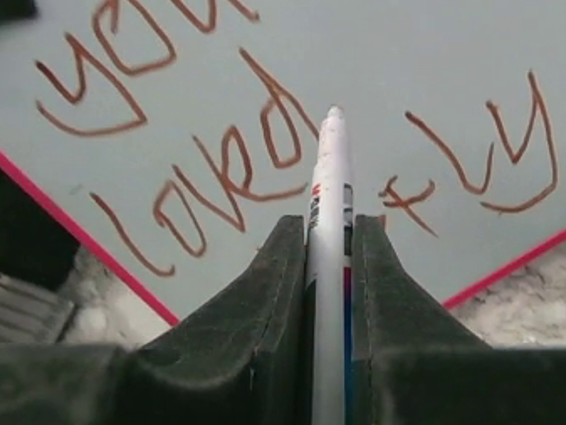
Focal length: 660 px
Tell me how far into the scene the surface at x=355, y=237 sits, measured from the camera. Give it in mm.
It's roughly 132mm from the lens.
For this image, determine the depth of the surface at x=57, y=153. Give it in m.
About 0.341m.
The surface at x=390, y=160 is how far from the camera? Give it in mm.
326mm or so.
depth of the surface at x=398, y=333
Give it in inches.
It's roughly 3.3in from the lens.
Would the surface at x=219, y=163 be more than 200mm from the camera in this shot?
Yes
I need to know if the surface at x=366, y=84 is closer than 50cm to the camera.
Yes
